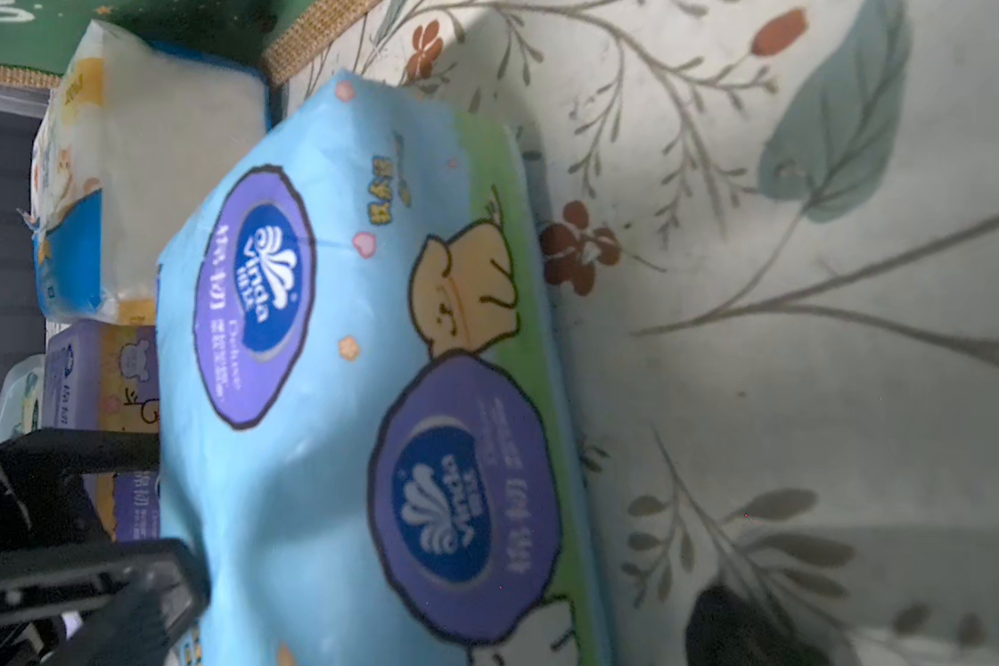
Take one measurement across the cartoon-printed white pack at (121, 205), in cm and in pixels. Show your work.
Physical size ≈ 9.1 cm
Endpoints: (79, 318), (181, 51)
Size in the image = sqrt((181 - 79)^2 + (318 - 51)^2) = 286 px
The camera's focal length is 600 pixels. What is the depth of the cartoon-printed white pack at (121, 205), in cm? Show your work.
Depth = focal length * physical size / size in the image = 600 * 9.1 / 286 = 19.1 cm
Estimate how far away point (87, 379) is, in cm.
24.1
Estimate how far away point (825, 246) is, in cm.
9.0
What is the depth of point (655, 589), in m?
0.108
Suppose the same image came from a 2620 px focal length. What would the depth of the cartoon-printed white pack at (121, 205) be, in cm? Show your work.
Depth = focal length * physical size / size in the image = 2620 * 9.1 / 286 = 83.4 cm
